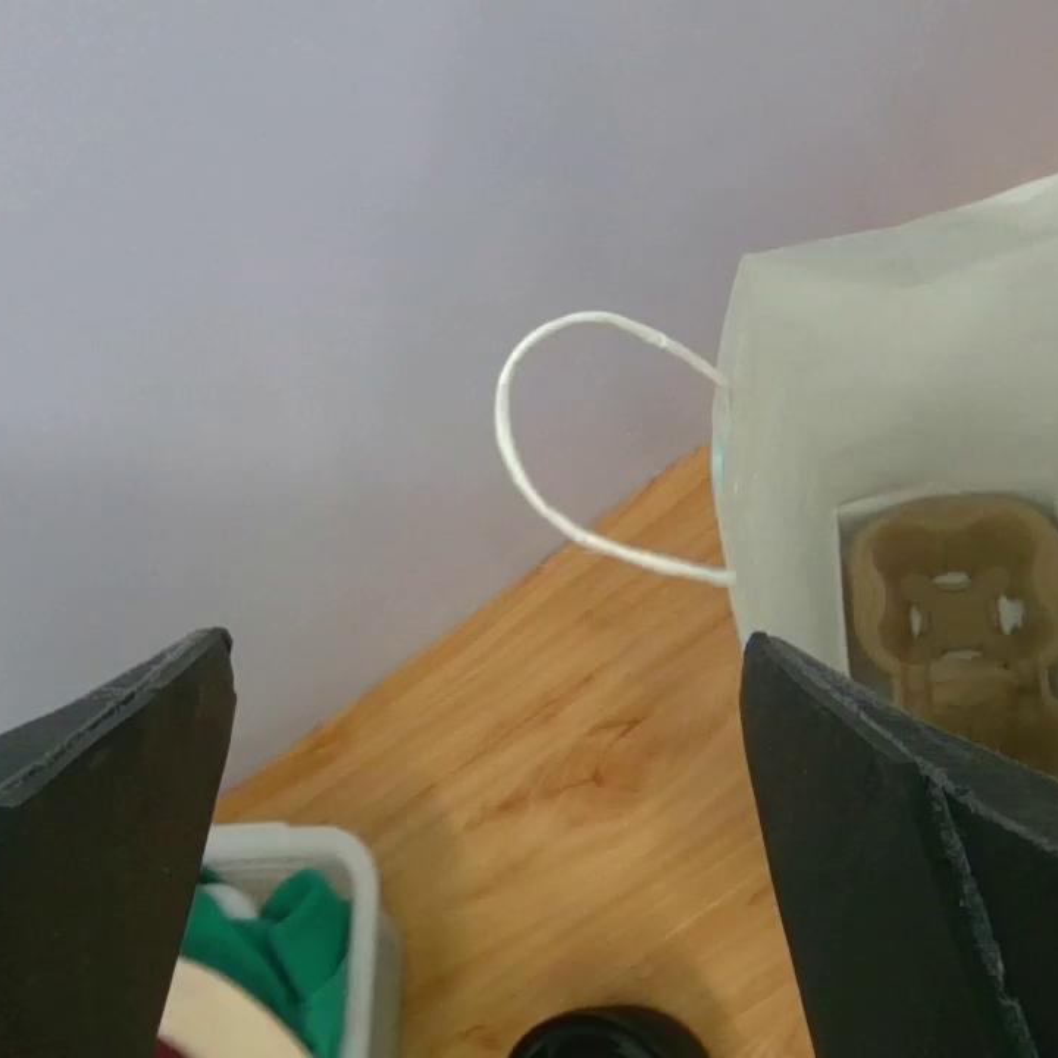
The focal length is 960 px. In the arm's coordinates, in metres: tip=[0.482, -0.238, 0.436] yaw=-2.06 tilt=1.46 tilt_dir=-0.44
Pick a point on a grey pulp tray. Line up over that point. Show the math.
Grey pulp tray: at (963, 619)
Spot straight below the gripper: (846, 997)
Error right in the picture ≈ 0.093 m
Error up in the picture ≈ 0.150 m
Picture right, in the arm's axes = (cos(yaw), sin(yaw)) = (cos(-2.06), sin(-2.06)) = (-0.470, -0.883)
Picture up, in the arm's axes = (-sin(yaw), cos(yaw)) = (0.883, -0.470)
Move = error right · picture right + error up · picture up = 0.093 · (-0.470, -0.883) + 0.150 · (0.883, -0.470) = (0.089, -0.153) m
Target = tip + move = (0.482, -0.238) + (0.089, -0.153) = (0.571, -0.391) m
Length of the move = √(0.089² + (-0.153)²) = 0.177 m
Lined up before moving (within 0.02 m)? 0.177 ≥ 0.02, so no
